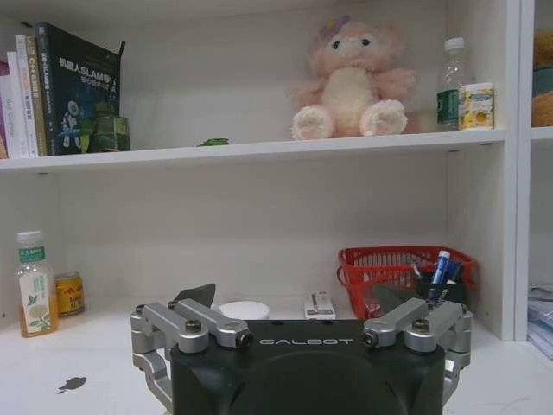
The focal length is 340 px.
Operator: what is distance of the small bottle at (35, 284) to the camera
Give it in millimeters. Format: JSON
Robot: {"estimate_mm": 657}
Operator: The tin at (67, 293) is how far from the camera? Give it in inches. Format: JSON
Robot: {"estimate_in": 29.2}
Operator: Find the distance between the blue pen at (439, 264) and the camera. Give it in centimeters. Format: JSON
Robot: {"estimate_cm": 58.4}
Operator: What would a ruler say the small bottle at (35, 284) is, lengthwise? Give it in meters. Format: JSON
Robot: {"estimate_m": 0.203}
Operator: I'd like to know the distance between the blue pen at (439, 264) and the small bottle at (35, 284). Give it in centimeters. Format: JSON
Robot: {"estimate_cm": 75.5}
